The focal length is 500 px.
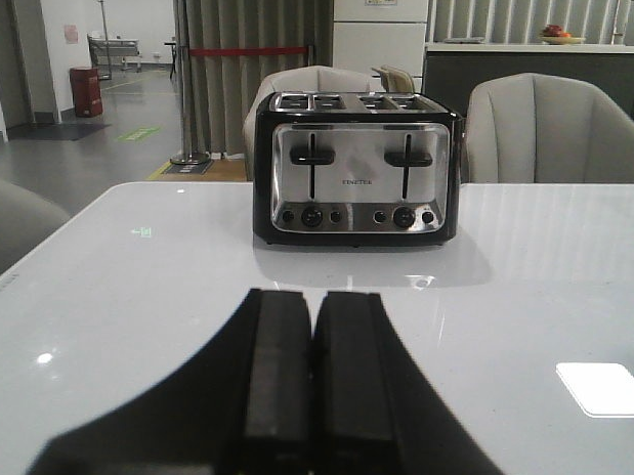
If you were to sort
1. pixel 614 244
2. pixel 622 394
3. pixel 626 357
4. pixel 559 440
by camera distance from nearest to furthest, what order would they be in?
pixel 559 440, pixel 622 394, pixel 626 357, pixel 614 244

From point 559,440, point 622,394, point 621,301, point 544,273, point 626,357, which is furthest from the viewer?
point 544,273

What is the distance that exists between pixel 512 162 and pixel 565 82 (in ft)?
0.864

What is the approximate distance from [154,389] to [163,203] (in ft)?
2.525

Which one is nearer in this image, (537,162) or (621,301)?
(621,301)

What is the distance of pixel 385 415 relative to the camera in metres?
0.078

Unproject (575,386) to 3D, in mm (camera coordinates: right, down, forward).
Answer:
(205, 118, 409)

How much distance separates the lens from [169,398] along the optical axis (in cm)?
7.6

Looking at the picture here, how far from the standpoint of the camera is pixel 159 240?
0.671m

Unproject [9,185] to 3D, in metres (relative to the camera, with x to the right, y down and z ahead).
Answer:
(-0.432, -0.073, 0.709)

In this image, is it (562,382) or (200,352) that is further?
(562,382)

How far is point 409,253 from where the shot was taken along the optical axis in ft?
2.105

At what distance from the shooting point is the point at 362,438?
73 millimetres

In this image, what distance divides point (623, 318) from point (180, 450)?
546 mm

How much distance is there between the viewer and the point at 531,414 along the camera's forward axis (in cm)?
38.0

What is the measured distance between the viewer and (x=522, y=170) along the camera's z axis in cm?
137.1

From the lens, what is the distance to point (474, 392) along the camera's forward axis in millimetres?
401

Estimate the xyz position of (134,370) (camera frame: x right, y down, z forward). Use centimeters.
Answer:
(-14.9, 10.8, 42.0)

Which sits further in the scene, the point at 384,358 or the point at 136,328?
the point at 136,328

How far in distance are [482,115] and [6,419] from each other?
1.230 m

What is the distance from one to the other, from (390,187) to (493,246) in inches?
6.59

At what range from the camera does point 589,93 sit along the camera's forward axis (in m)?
1.340

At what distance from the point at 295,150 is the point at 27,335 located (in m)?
0.333
